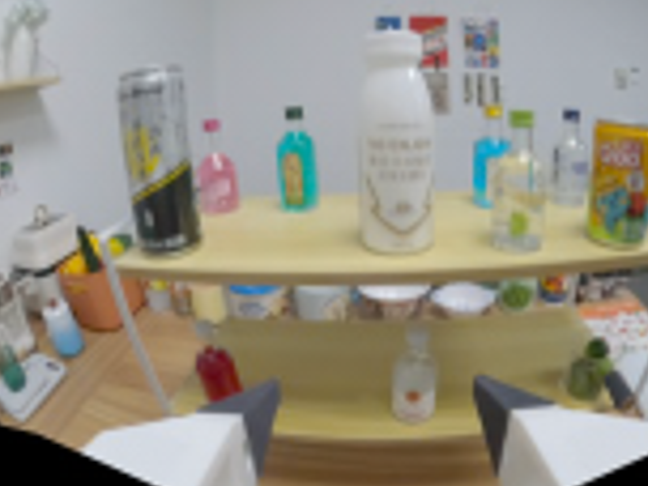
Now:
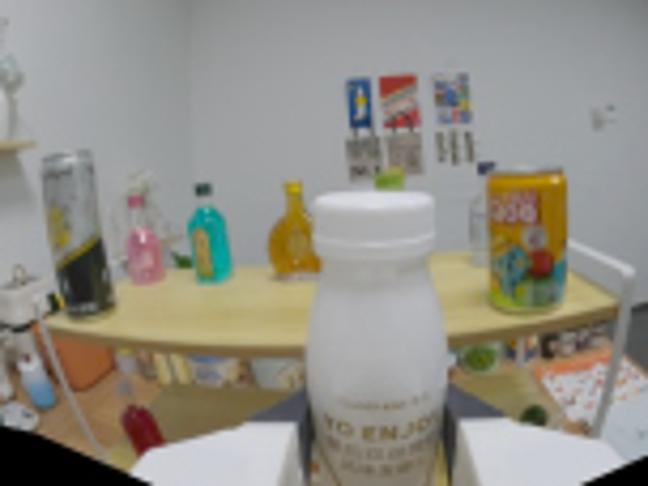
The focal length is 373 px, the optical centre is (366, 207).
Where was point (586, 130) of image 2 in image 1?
[609, 88]
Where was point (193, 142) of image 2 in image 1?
[216, 75]
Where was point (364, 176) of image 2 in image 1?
hidden
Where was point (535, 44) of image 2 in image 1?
[565, 0]
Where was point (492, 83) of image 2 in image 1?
[521, 32]
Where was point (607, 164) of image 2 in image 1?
hidden
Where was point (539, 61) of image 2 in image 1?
[568, 16]
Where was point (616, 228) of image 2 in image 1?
hidden
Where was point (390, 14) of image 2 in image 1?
out of view
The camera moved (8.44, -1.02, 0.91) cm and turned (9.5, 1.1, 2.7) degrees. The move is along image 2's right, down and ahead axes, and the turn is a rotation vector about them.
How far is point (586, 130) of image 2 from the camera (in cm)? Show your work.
In image 1: (609, 88)
Lens distortion: too large to triangulate
Estimated depth ≈ 198.5 cm
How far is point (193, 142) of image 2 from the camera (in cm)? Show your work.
In image 1: (216, 75)
Lens distortion: too large to triangulate
Estimated depth ≈ 203.9 cm
